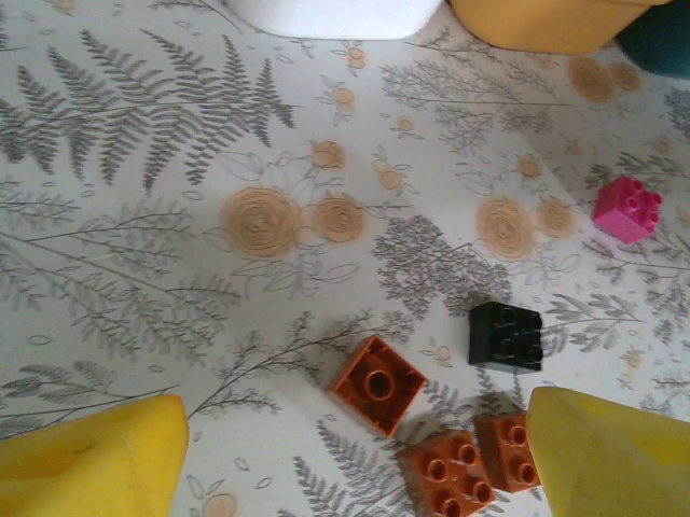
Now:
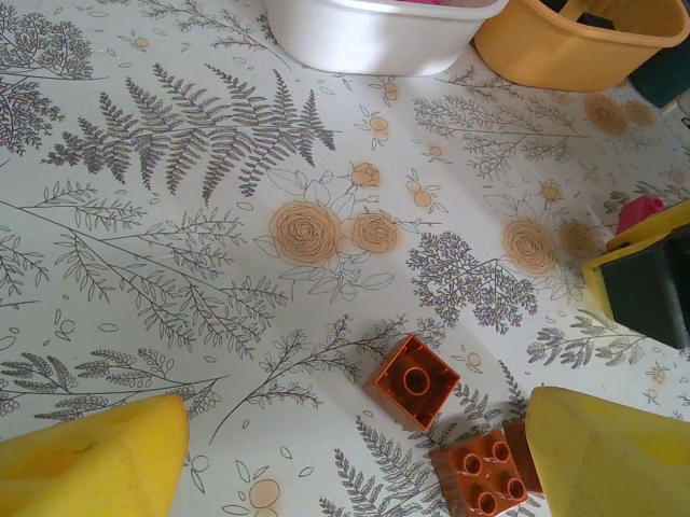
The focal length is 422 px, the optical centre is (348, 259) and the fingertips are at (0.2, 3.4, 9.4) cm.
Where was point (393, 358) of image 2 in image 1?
[354, 362]
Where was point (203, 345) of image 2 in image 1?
[148, 353]
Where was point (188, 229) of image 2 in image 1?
[127, 225]
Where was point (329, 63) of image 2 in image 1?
[286, 26]
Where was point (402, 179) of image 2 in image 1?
[368, 158]
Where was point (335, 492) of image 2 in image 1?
[296, 502]
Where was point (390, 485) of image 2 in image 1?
[354, 490]
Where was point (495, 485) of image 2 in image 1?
[461, 488]
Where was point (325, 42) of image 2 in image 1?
[280, 2]
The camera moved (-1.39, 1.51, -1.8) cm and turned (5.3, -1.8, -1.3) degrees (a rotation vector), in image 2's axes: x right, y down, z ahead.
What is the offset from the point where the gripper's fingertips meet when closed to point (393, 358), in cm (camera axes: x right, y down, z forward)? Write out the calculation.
In image 1: (354, 362)
Lens distortion: small
With the camera's turn undone = (354, 362) rotated by (-5.3, 1.8, 1.3) degrees = (365, 405)
Shift in y = 405 − 358 = 47 px
Pixels from centre = 405 − 259 = 146 px
Depth = (focal length × move down − pixels from centre × move ahead) ÷ shift = (422 × 1.51 − 146 × (-1.8)) ÷ 47 = (637.22 − (-262.8)) ÷ 47 = 900.02 ÷ 47 = 19.1 cm
Right of the camera = (x − centre x) × depth ÷ focal length = (393 − 348) × 19.1 ÷ 422 = 2.0 cm
Down from the camera = (y − centre y) × depth ÷ focal length = (358 − 259) × 19.1 ÷ 422 = 4.5 cm
Offset = (right, down, depth) − fingertips = (2.0, 4.5, 19.1) − (0.2, 3.4, 9.4) = (1.8, 1.1, 9.7) cm
If I closed now, would that point be between the fingertips? no
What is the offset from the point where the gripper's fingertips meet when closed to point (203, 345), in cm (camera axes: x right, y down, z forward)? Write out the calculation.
In image 1: (148, 353)
Lens distortion: small
With the camera's turn undone = (148, 353) rotated by (-5.3, 1.8, 1.3) degrees = (157, 389)
Shift in x = 157 − 203 = -46 px
Pixels from centre = 157 − 348 = -191 px
Depth = (focal length × move right − pixels from centre × move ahead) ÷ shift = (422 × (-1.39) − (-191) × (-1.8)) ÷ (-46) = (-586.58 − 343.8) ÷ (-46) = -930.38 ÷ (-46) = 20.2 cm
Right of the camera = (x − centre x) × depth ÷ focal length = (203 − 348) × 20.2 ÷ 422 = -6.9 cm
Down from the camera = (y − centre y) × depth ÷ focal length = (345 − 259) × 20.2 ÷ 422 = 4.1 cm
Offset = (right, down, depth) − fingertips = (-6.9, 4.1, 20.2) − (0.2, 3.4, 9.4) = (-7.1, 0.7, 10.8) cm
If I closed now, would that point be between the fingertips? no
